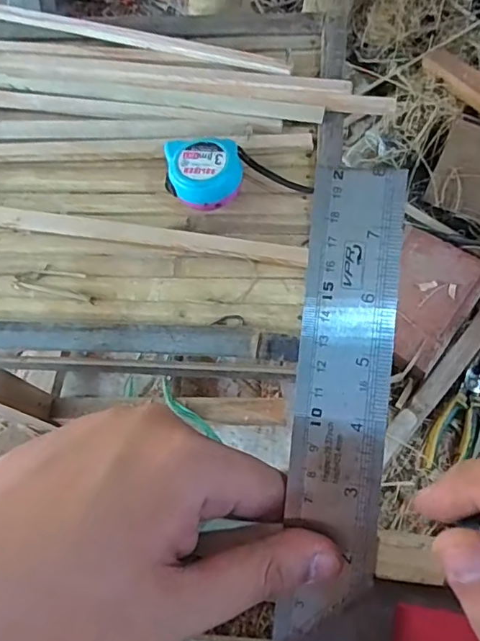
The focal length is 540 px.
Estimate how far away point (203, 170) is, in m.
0.417
